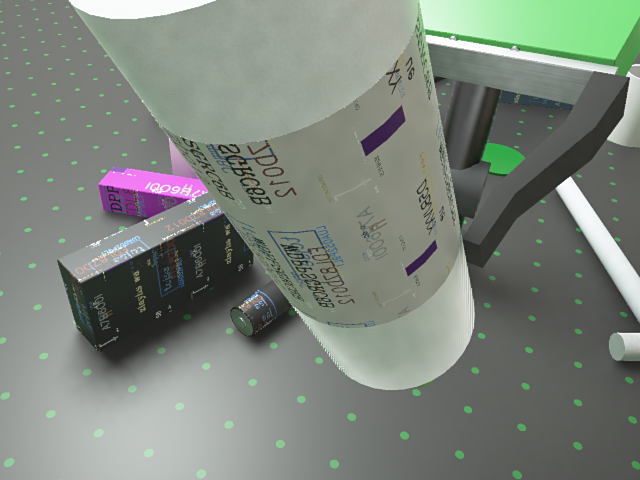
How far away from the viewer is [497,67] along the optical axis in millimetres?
296

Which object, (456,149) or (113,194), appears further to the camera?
(113,194)

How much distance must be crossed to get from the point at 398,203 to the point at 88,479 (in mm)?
371

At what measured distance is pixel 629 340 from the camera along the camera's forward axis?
1.789ft

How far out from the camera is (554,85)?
28.4 cm

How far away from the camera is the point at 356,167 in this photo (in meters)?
0.164

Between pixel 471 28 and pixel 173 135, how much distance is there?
200 mm

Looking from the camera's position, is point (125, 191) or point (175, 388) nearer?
point (175, 388)

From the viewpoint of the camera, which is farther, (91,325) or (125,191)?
(125,191)

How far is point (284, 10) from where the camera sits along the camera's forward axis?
12.2cm

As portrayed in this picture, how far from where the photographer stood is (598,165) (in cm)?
85.7

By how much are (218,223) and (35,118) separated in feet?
1.542

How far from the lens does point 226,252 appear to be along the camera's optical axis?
58.9cm

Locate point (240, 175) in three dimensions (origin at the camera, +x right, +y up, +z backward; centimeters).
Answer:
(-2.3, 1.8, -16.4)

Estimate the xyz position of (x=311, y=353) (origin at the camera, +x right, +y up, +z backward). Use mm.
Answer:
(-8, -107, -541)

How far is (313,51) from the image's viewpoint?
132mm

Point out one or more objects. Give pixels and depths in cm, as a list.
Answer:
- box [151, 269]: 52.1 cm

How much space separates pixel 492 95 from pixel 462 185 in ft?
0.291
